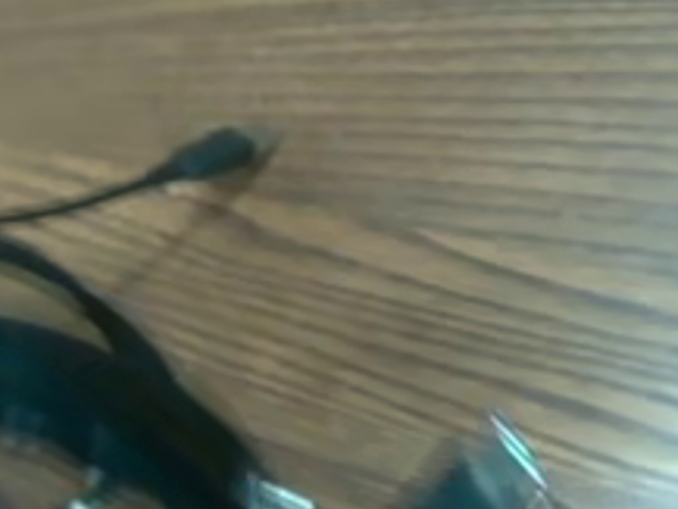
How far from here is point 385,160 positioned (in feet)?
1.052

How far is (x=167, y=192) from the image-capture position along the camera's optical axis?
0.351 meters

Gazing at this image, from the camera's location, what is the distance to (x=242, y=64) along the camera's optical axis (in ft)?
1.164

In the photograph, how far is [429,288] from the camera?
0.301 meters

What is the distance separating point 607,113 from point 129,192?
0.165 meters

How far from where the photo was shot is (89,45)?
0.388 metres

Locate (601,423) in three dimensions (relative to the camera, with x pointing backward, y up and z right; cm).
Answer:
(-27.0, -4.5, 7.0)

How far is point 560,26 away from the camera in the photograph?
31.0 cm

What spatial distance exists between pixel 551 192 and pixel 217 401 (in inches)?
4.76

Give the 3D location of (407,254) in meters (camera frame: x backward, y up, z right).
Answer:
(-0.308, 0.000, 0.021)

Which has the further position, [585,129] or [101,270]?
[101,270]

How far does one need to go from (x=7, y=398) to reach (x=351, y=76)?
0.830 ft

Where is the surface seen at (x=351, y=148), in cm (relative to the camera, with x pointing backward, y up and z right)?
(-32.7, 3.4, 0.4)

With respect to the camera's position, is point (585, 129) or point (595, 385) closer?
point (595, 385)

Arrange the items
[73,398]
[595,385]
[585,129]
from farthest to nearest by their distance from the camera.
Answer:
1. [585,129]
2. [595,385]
3. [73,398]

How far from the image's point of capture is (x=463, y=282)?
0.297 m

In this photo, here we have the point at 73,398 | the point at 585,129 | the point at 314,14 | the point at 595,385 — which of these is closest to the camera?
the point at 73,398

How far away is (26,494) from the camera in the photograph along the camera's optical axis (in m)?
0.336

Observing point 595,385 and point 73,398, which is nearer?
point 73,398

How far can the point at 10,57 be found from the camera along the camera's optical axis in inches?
15.85

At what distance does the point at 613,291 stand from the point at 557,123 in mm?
55

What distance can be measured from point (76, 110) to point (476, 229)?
16.7 centimetres

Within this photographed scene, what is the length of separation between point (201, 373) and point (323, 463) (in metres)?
0.052
